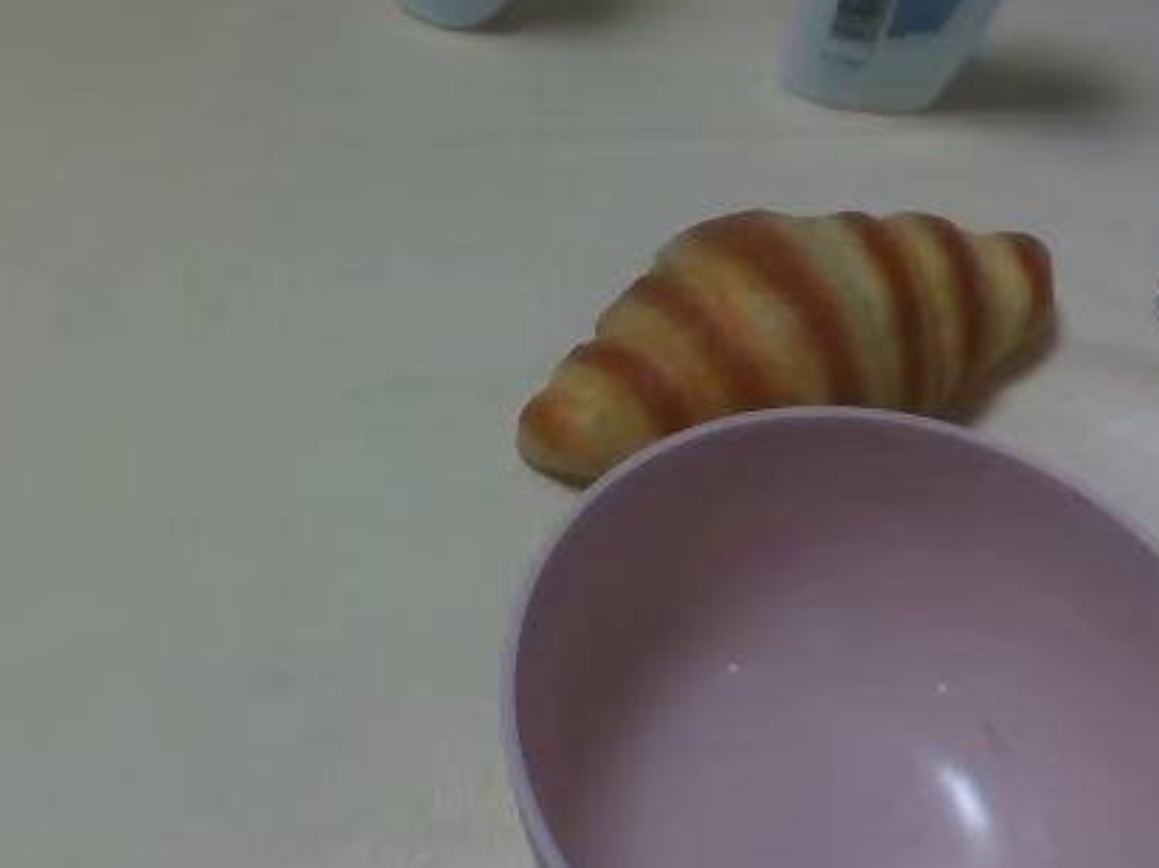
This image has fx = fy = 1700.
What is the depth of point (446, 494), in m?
0.434
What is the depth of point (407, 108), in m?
0.522
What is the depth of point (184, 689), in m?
0.399
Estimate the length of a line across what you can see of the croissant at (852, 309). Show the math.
Actual span: about 13.7 cm
Opposite edges: (553, 371), (1051, 269)
Span in the image = sqrt((1051 - 553)^2 + (371 - 269)^2) = 508 px
